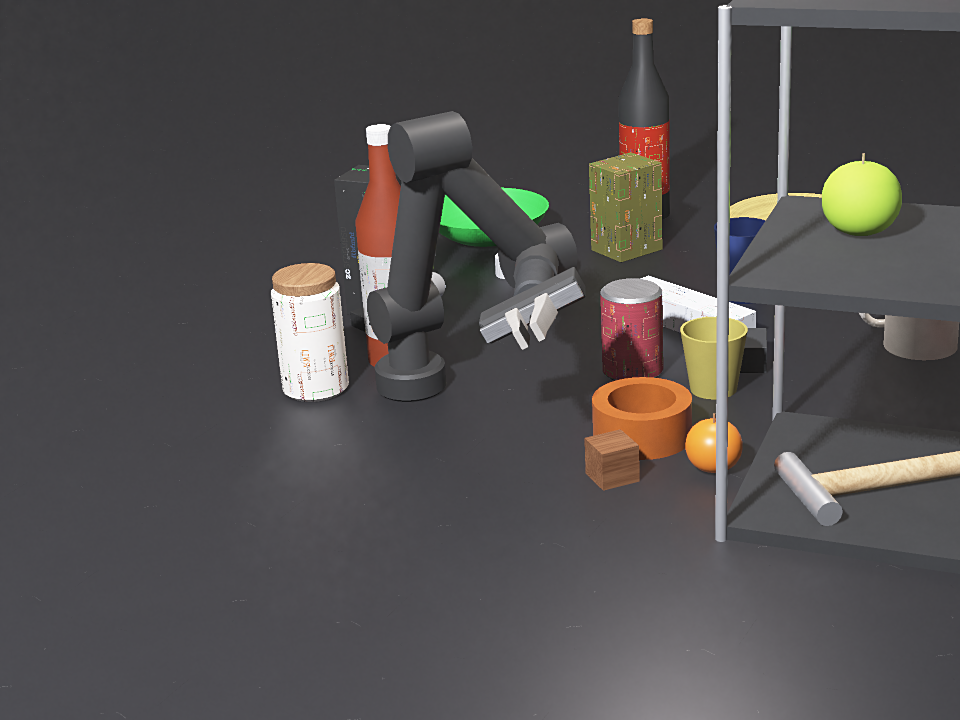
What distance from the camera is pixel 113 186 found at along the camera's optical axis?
275.3 cm

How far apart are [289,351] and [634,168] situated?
0.63 m

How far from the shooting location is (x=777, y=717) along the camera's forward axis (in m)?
1.31

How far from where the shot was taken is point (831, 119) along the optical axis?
287.9cm

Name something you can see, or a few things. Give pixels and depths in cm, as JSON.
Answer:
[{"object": "can", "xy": [632, 329], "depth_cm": 187.5}]

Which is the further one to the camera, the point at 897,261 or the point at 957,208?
the point at 957,208

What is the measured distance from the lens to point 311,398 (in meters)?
1.90

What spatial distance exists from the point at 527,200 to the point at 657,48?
44.65 inches

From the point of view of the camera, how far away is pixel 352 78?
3.36 metres

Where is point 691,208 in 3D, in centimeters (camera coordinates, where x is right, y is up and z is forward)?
(33.1, 23.7, 247.7)

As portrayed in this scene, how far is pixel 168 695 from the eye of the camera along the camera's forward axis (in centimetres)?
138.4

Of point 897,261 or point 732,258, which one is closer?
point 897,261

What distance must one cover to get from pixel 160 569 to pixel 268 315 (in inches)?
25.71

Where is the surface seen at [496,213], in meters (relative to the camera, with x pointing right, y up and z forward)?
(0.019, 0.164, 1.779)

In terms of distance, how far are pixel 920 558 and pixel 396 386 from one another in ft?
2.18

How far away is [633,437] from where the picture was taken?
1721 mm

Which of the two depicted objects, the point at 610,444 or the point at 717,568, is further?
the point at 610,444

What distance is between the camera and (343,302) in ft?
7.22
